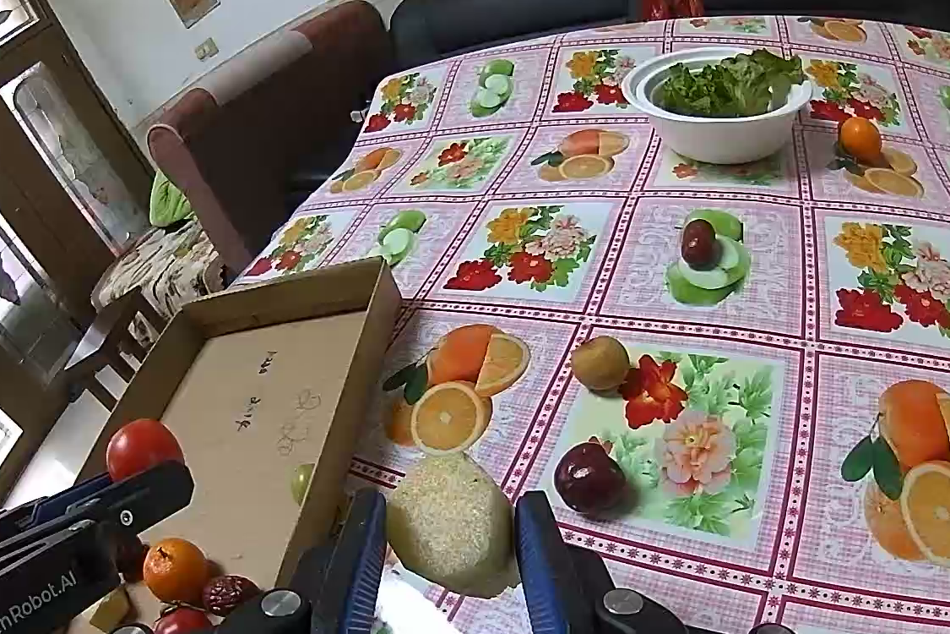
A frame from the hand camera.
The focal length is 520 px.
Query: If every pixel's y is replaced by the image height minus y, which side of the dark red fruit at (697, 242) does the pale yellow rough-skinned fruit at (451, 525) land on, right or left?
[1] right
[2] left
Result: [2]
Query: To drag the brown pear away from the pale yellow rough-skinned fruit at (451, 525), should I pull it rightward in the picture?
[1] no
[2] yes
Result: [2]
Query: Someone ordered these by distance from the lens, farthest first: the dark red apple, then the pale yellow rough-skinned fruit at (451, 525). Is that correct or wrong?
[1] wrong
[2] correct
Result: [2]
